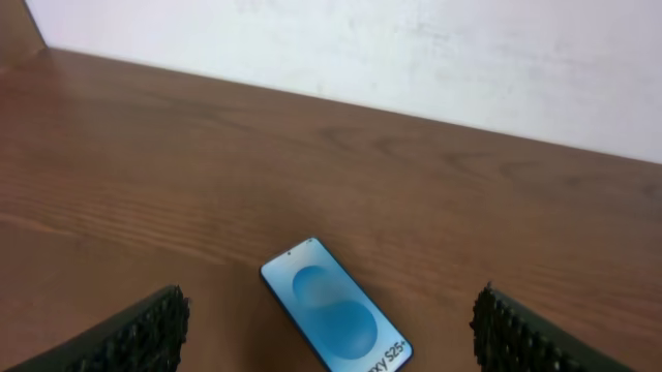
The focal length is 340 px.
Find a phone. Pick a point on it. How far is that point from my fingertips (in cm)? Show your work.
Where the fingertips would meet: at (330, 305), depth ~ 9.5 cm
Phone: at (357, 341), depth ~ 30.5 cm
Forward = object depth - fingertip depth = 30.5 - 9.5 = 21.0 cm
Right of the fingertips ~ 2.3 cm
Down from the fingertips ~ 10.7 cm
Distance = sqrt(forward**2 + right**2 + down**2) = sqrt(21.0**2 + 2.3**2 + 10.7**2) = 23.7 cm
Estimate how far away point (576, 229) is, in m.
0.454
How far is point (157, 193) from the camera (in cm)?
39.6
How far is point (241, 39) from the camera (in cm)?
53.1
